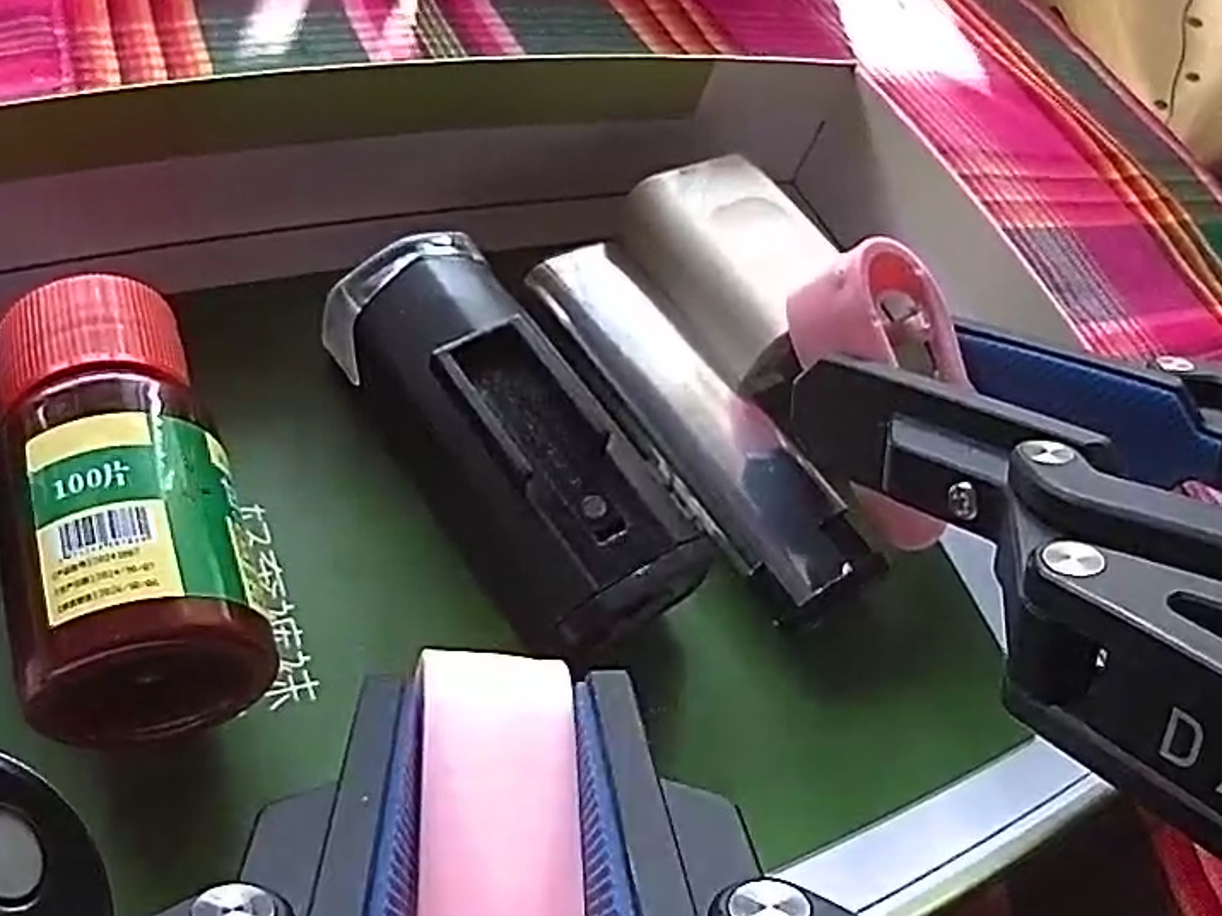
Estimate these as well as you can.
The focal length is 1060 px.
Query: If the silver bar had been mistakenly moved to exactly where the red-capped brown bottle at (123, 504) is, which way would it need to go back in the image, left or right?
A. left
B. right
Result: B.
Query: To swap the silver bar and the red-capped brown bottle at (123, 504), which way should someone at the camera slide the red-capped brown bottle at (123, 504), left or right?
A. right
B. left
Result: A.
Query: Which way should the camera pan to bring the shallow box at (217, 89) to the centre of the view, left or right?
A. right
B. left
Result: B.
